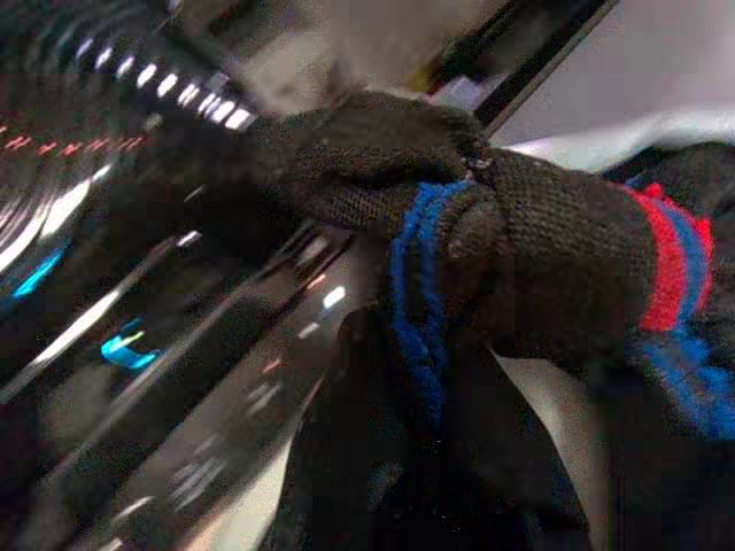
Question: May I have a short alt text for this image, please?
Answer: Dark knitwear with colourful trim amid blurred reflections

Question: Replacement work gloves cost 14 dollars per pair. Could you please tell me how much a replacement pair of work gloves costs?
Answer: 14 dollars

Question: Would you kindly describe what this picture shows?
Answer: Dark knitted fabric with blue and red trim stretches across a blurry view, with shiny, streaked dark surfaces on the left and a pale grey area at the upper right.

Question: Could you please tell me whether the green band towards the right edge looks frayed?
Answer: That band is red and blue, not green.

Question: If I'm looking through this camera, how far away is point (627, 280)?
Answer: 7 centimeters

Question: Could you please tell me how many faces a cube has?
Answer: A cube has six faces.

